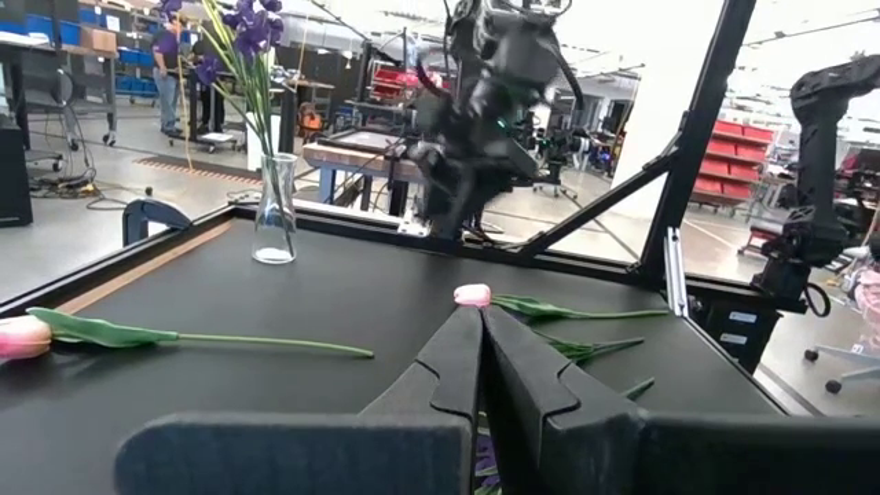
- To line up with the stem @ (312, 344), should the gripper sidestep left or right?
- left
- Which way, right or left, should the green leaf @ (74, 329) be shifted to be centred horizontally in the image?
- right
